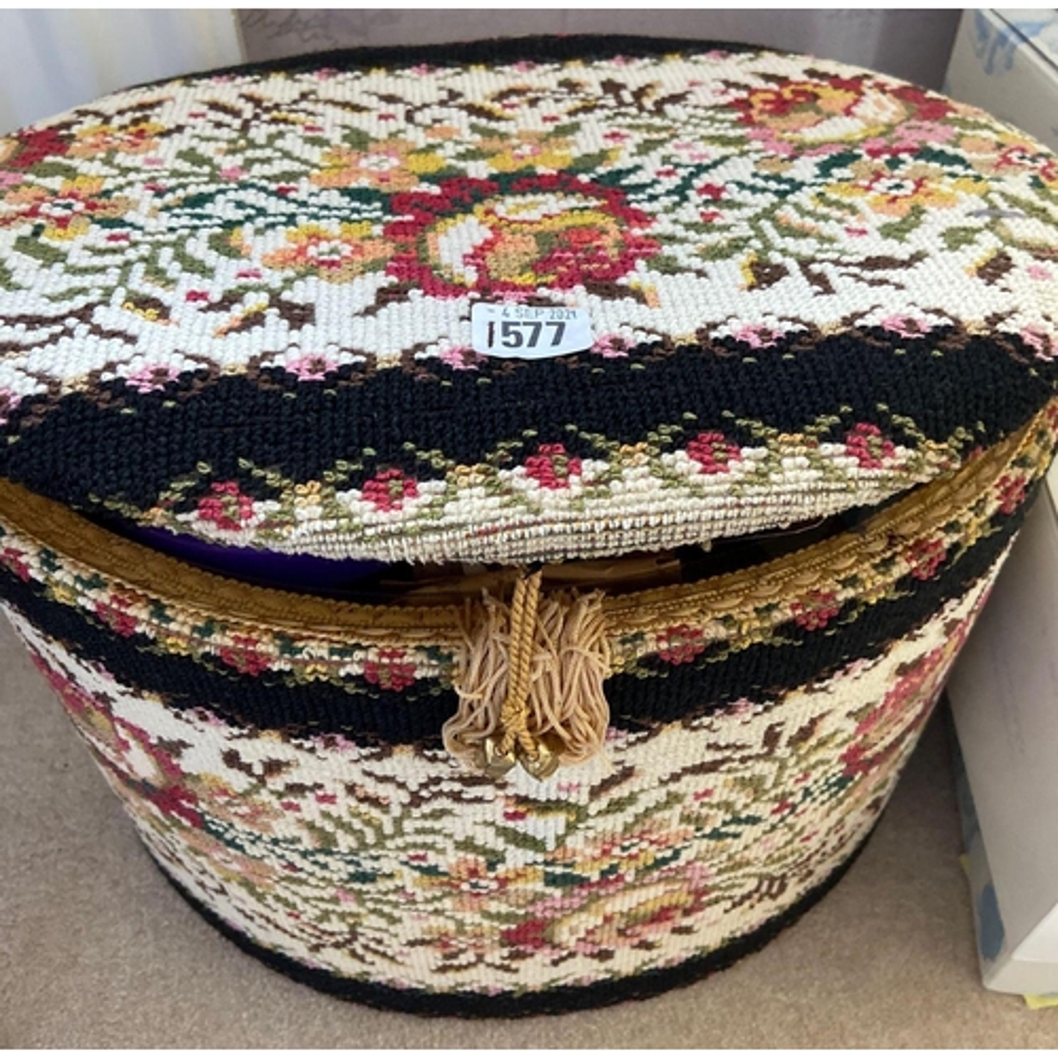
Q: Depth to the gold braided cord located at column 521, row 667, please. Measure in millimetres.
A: 607 mm.
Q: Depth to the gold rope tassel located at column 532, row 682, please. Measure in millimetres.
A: 611 mm.
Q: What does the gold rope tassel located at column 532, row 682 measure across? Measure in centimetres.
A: 6.0 cm.
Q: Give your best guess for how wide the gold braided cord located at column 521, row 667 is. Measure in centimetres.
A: 0.9 cm.
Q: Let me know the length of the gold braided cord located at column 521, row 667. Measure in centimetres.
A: 6.6 cm.
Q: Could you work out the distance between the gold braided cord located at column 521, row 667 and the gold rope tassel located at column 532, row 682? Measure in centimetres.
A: 0.8 cm.
